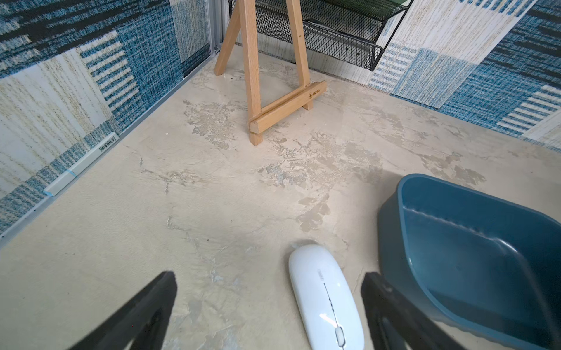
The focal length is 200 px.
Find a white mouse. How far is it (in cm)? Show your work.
Location: (324, 297)
Edge pixels: (299, 308), (350, 292)
Size in pixels = √((350 − 299)² + (308 − 292)²) = 53 px
Actual size ≈ 5.6 cm
Distance = focal length × actual size / size in pixels = 200 × 5.6 / 53 = 21.1 cm
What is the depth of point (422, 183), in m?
0.27
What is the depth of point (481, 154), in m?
0.42
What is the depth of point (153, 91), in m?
0.42
